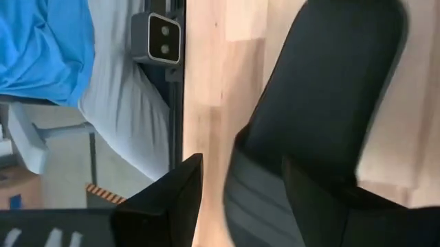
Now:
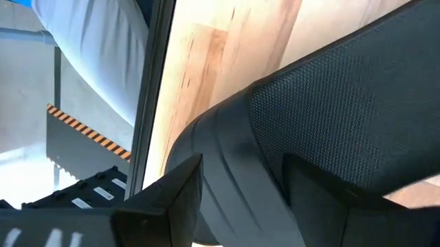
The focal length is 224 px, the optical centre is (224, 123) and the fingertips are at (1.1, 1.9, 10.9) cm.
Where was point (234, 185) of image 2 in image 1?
[242, 211]
